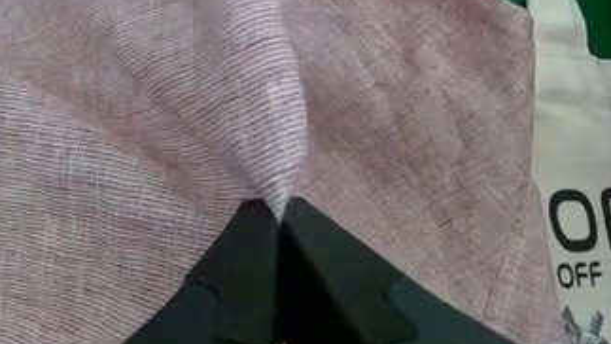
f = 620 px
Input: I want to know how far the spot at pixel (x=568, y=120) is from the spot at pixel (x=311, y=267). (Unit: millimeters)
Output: 295 mm.
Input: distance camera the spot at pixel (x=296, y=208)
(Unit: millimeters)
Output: 102 mm.
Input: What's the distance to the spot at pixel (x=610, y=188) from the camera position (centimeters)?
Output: 34.4 cm.
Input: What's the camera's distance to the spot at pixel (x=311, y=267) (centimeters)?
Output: 8.1 cm.
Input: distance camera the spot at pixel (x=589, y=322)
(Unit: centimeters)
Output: 32.4 cm.
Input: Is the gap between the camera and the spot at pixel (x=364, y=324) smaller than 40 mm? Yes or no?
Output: No.
